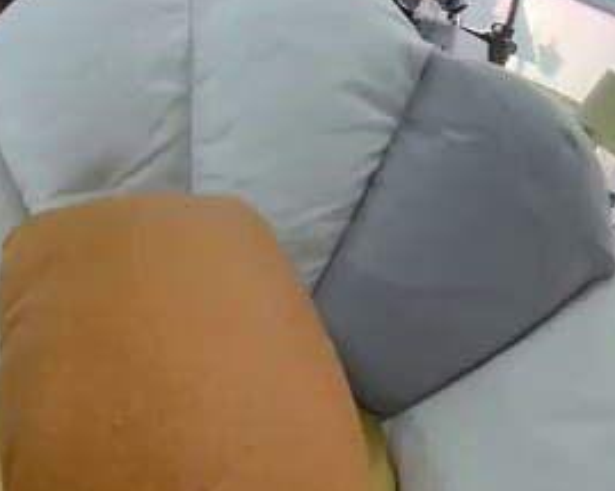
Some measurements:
Query: Could you estimate how far the spot at (277, 122) is from the camera?
A) 16.3 cm
B) 59.2 cm
C) 31.1 cm
Result: C)
Query: Estimate the distance between the camera and the spot at (211, 110).
A) 30.9 cm
B) 56.5 cm
Result: A)
Query: I'd like the distance from the camera to the spot at (382, 371).
A) 12.6 cm
B) 31.8 cm
C) 50.5 cm
D) 20.1 cm
Result: B)
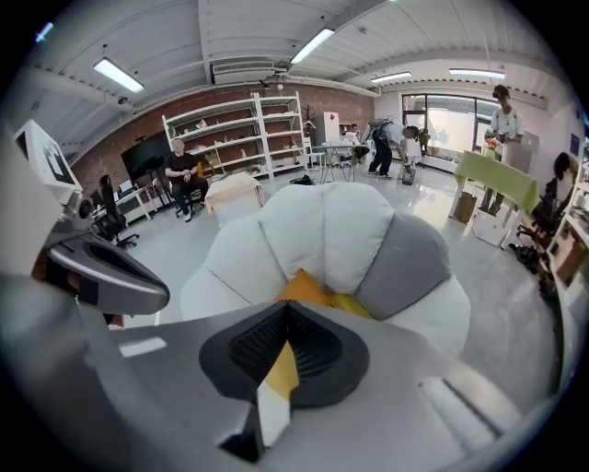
Query: Could you estimate how far the spot at (418, 235) is from the camera?
A) 55.5 cm
B) 30.6 cm
Result: B)
Query: Estimate the distance between the camera and the spot at (190, 207).
A) 208.8 cm
B) 113.7 cm
Result: A)
Query: I'd like the distance from the camera to the spot at (419, 187).
A) 433.8 cm
B) 188.7 cm
C) 286.1 cm
D) 124.5 cm
Result: B)
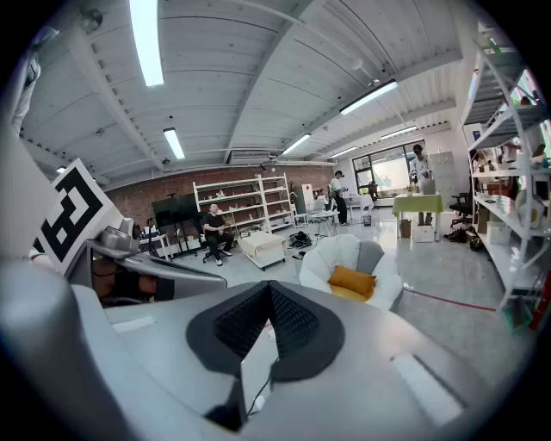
Query: Could you estimate how far the spot at (343, 239) is from the camera?
A) 82.9 cm
B) 119.7 cm
Result: B)
Query: Estimate the distance between the camera and the spot at (287, 151).
A) 701.5 cm
B) 373.9 cm
Result: B)
Query: I'd like the distance from the camera to the spot at (313, 156).
A) 754.9 cm
B) 531.6 cm
C) 1072.1 cm
Result: B)
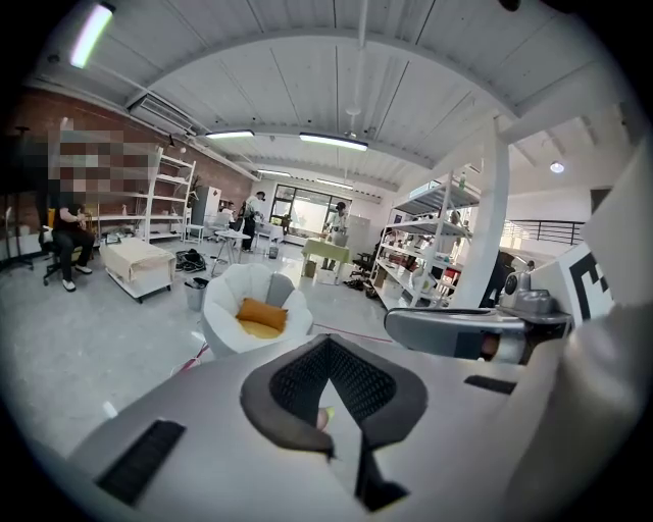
Query: Could you estimate how far the spot at (370, 145) is from the camera?
A) 244.5 cm
B) 415.0 cm
C) 704.3 cm
Result: A)
Query: Estimate the distance between the camera and the spot at (406, 301).
A) 119.4 cm
B) 245.7 cm
C) 505.5 cm
Result: B)
Query: I'd like the distance from the camera to the spot at (306, 213).
A) 500.7 cm
B) 301.1 cm
Result: A)
